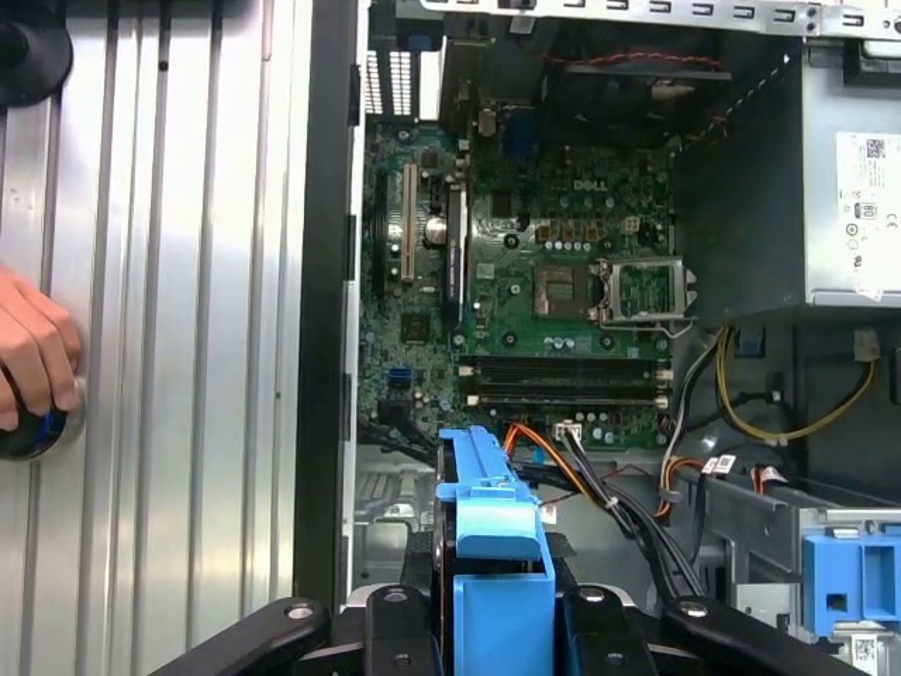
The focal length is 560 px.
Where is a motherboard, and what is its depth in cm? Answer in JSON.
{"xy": [521, 268], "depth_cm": 42.5}
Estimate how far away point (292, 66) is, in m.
0.445
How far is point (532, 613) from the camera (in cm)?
11.2
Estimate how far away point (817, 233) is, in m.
0.292
